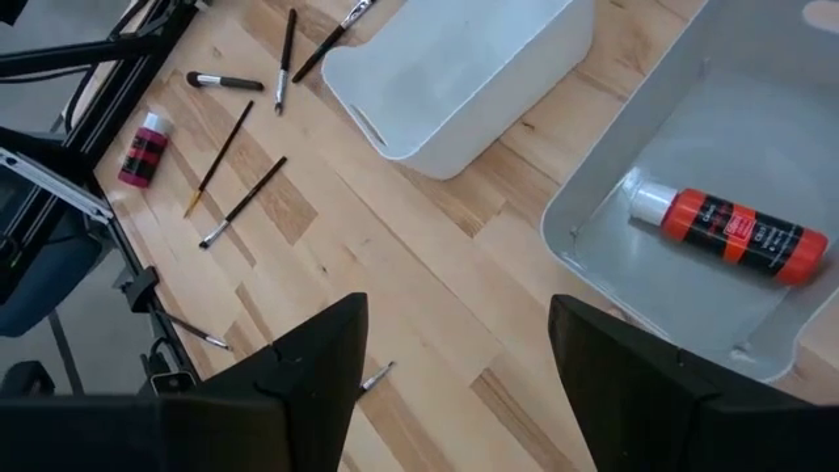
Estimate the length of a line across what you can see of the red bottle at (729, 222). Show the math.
Physical size ≈ 3.3 cm
Edges: (718, 256), (736, 204)
Size in pixels = sqrt((736 - 718)^2 + (256 - 204)^2) = 55 px
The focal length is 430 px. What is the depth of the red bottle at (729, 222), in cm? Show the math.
Depth = focal length * physical size / size in pixels = 430 * 3.3 / 55 = 25.8 cm
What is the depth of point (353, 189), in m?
0.425
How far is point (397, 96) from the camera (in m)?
0.417
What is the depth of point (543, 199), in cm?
34.0
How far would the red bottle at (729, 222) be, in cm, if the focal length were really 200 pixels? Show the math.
Depth = focal length * physical size / size in pixels = 200 * 3.3 / 55 = 12.0 cm
